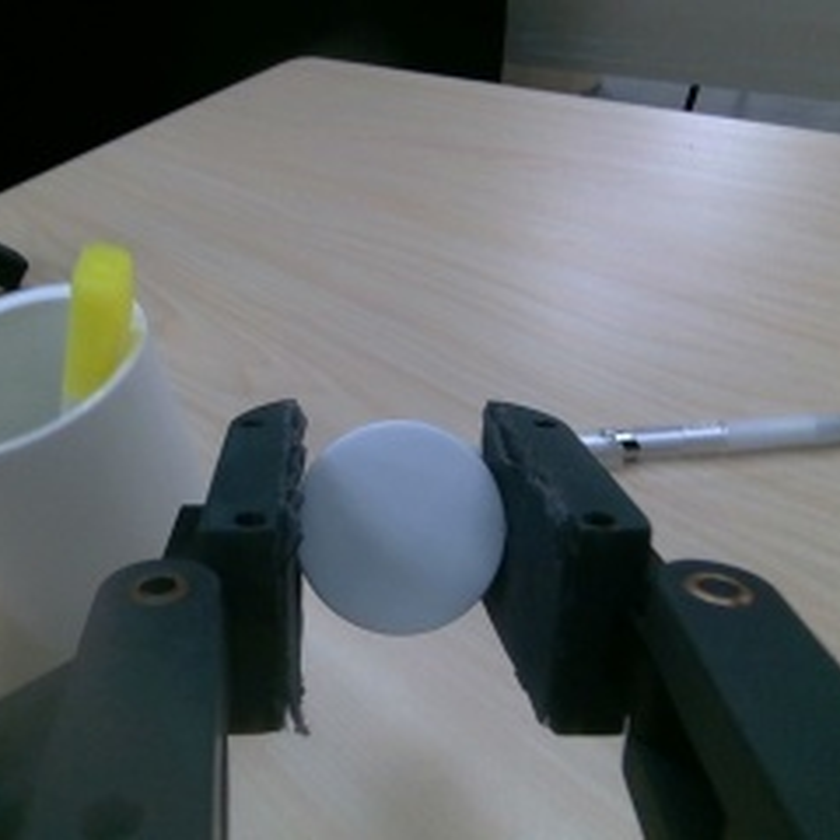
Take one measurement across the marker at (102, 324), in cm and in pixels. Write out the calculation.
Real span: about 1.6 cm
Endpoints: (68, 322), (127, 327)
Apparent span = sqrt((127 - 68)^2 + (327 - 322)^2) = 59 px
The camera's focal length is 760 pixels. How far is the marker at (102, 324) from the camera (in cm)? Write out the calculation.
Depth = focal length * real span / apparent span = 760 * 1.6 / 59 = 20.6 cm
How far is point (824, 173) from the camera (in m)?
0.412
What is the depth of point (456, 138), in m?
0.530
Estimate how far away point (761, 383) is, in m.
0.300
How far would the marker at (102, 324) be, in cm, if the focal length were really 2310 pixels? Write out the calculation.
Depth = focal length * real span / apparent span = 2310 * 1.6 / 59 = 62.6 cm
